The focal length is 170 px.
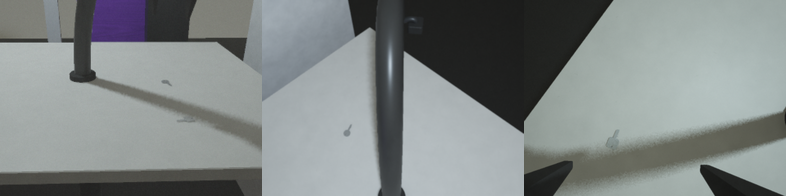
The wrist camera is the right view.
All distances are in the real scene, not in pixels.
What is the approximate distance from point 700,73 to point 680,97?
70mm

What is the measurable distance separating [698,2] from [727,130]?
0.967 feet

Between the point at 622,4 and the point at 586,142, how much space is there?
321mm

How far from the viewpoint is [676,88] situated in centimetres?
38.9

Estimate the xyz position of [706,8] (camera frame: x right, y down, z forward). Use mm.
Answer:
(114, -199, 408)

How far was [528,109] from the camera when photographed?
108.6cm

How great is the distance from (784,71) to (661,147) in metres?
0.32

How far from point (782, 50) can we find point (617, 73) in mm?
374

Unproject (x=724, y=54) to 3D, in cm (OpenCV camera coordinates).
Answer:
(15.5, -9.6, 40.4)

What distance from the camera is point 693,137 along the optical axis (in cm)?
38.5

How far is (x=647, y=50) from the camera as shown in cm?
39.0

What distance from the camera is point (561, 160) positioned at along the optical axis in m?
0.36

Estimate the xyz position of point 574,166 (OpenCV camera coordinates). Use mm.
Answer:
(-181, 153, 358)

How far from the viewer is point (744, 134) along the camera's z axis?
0.40 metres

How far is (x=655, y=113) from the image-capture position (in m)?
0.38

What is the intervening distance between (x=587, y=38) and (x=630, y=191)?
36.0 centimetres

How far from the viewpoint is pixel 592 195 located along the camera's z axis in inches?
14.03

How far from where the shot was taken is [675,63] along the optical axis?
15.48 inches
